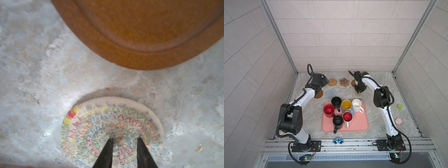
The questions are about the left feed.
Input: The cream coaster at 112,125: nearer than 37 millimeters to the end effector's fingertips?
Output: Yes.
